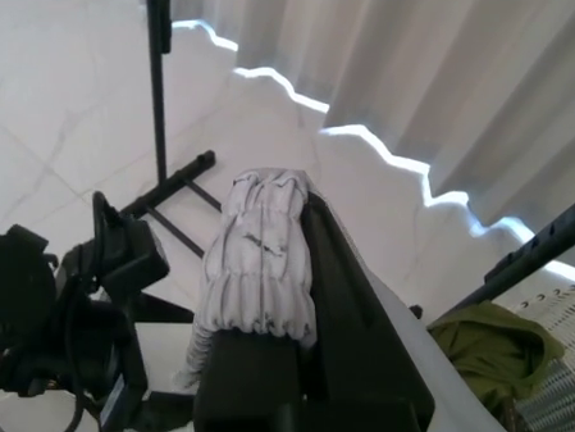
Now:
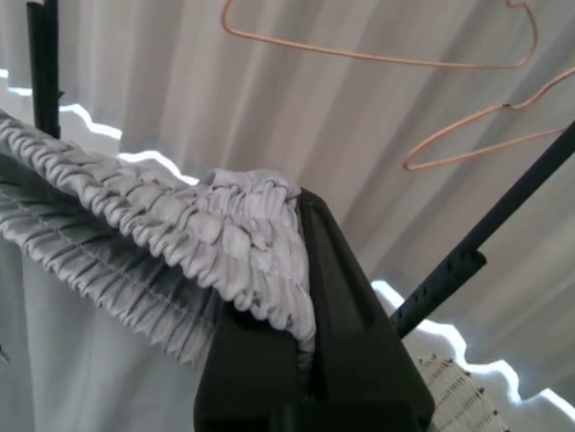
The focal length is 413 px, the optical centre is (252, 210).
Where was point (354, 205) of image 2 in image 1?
[493, 128]
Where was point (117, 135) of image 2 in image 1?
[235, 49]
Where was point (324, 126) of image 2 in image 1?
[468, 29]
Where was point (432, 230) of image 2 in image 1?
out of view
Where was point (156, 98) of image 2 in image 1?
[275, 7]
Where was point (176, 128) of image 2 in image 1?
[293, 41]
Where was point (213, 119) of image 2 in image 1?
[335, 28]
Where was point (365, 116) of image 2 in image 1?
[525, 13]
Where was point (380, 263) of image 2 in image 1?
[518, 198]
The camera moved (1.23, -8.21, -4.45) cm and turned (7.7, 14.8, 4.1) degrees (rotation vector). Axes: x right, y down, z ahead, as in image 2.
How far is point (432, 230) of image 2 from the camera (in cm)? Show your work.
Match in image 1: out of view, so can't triangulate
Depth ≈ 122.2 cm
